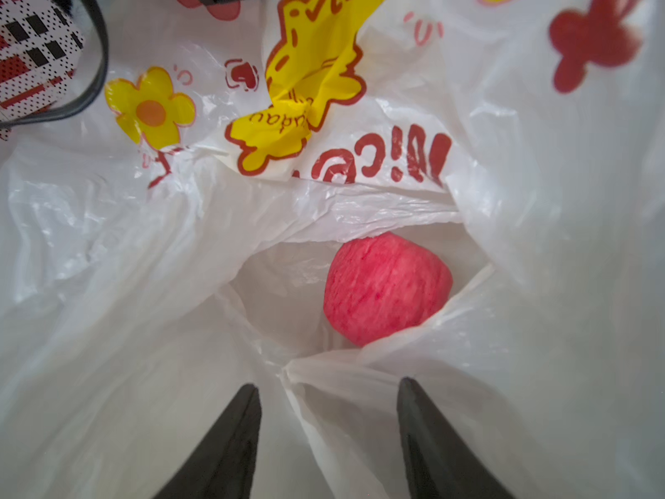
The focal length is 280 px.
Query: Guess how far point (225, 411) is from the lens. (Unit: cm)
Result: 7.8 cm, roughly.
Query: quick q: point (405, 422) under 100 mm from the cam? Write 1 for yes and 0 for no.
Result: 1
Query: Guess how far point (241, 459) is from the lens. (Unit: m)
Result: Around 0.075 m.
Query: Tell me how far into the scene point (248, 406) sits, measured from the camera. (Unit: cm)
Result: Approximately 8.0 cm.
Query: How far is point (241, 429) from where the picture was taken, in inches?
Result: The depth is 2.9 in.
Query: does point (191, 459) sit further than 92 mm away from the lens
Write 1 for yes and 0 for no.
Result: 0
